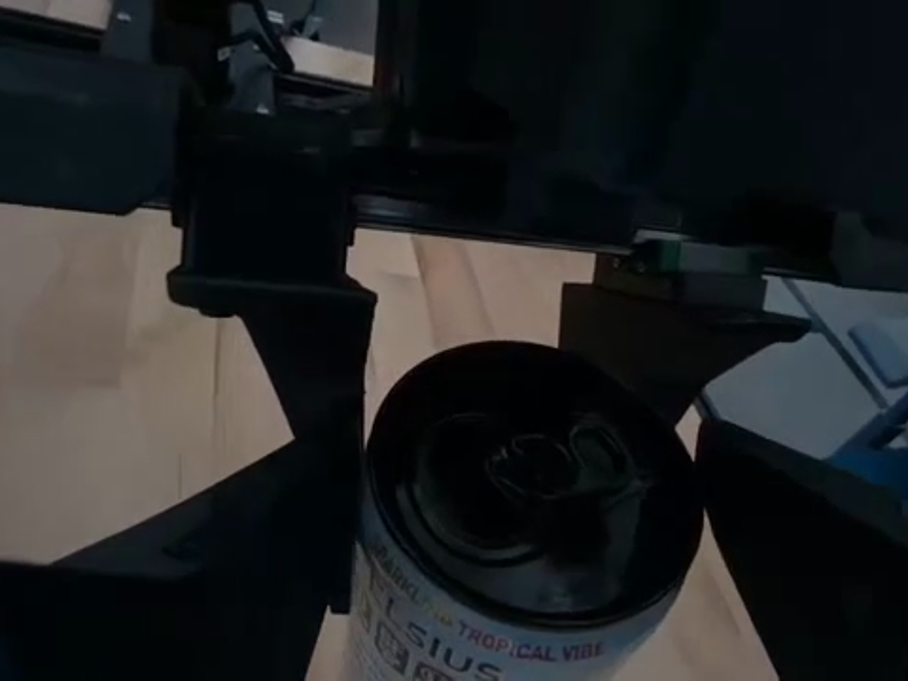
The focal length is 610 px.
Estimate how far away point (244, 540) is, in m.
0.064
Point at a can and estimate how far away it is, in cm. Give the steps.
Location: (526, 541)
Opposite edges: (362, 511), (700, 511)
Size in pixels = 700 - 362 = 338 px
Actual size: about 4.9 cm
Depth = focal length * actual size / size in pixels = 610 * 4.9 / 338 = 8.8 cm
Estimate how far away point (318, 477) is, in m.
0.085
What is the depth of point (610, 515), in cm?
8.8
